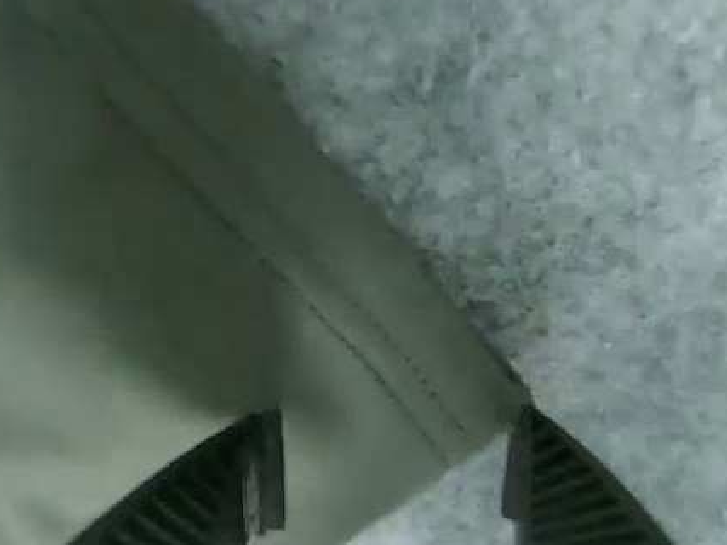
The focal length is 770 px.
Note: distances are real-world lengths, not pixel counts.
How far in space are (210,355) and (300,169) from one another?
1.41 inches

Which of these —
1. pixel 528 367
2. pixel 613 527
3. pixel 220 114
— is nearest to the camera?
pixel 613 527

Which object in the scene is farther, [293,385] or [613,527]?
[293,385]

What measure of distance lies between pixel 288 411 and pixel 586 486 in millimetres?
51

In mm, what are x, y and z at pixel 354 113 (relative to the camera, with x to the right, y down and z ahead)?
(-1, -25, 124)

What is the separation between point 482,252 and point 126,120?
0.062 m

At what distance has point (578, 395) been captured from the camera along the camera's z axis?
14.1 cm

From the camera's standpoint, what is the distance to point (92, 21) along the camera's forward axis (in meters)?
0.114

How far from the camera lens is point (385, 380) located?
0.424 ft

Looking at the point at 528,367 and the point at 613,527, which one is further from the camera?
the point at 528,367

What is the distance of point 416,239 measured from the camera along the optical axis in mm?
130

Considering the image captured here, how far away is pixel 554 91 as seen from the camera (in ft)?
0.406

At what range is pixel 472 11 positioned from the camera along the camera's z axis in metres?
0.120

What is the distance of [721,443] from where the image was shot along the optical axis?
0.144 meters

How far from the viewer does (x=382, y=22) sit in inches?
4.73

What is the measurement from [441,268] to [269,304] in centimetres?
3.0

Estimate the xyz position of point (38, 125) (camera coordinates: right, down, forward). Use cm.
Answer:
(-5.0, -2.3, 11.8)

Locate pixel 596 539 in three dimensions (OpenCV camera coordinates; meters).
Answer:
(0.029, 0.033, 0.095)

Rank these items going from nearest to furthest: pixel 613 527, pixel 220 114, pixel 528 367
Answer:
pixel 613 527 < pixel 220 114 < pixel 528 367

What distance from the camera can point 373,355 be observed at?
128 mm

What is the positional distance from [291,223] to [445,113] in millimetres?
30

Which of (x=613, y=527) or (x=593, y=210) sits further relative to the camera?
(x=593, y=210)
